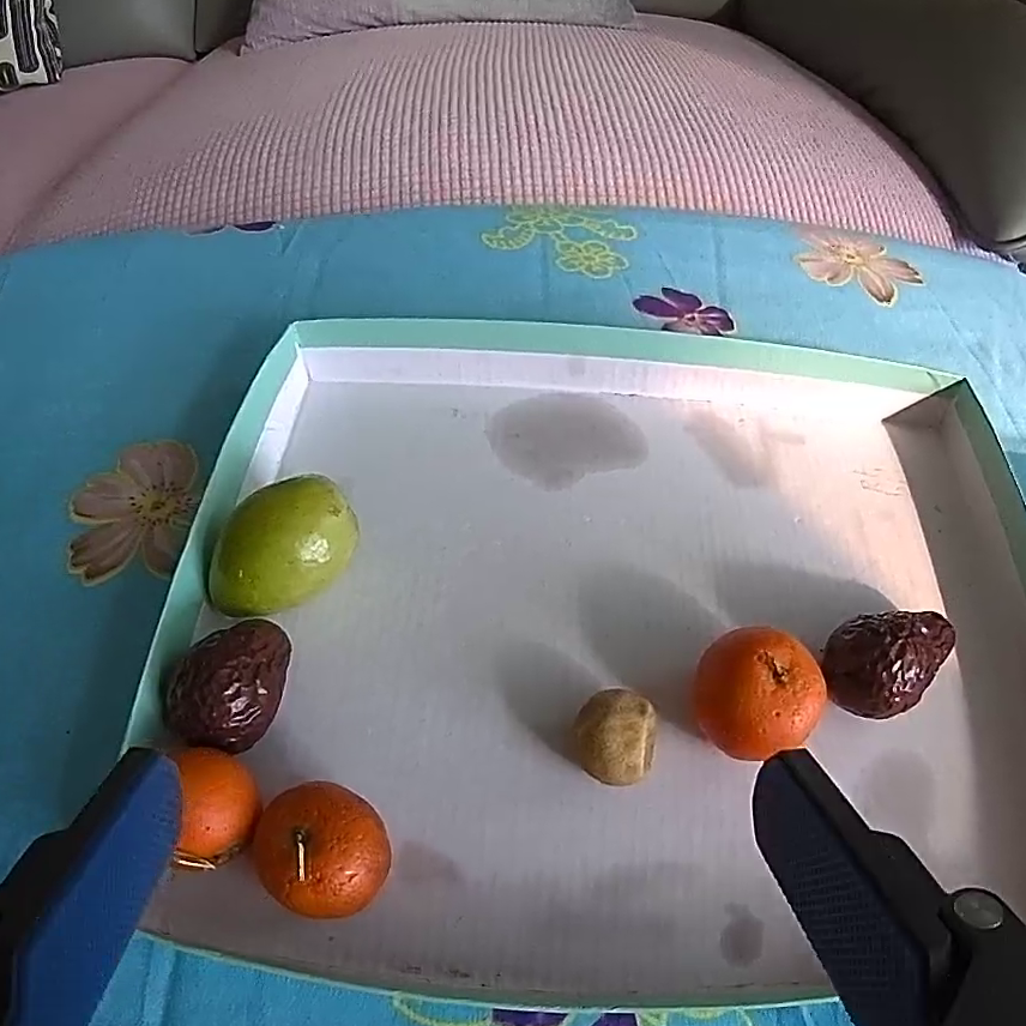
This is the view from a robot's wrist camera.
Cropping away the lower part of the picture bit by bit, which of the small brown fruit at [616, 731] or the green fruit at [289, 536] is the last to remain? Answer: The green fruit
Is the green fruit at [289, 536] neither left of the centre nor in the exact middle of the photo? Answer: No
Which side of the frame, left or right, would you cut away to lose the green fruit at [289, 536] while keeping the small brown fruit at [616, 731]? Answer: Left
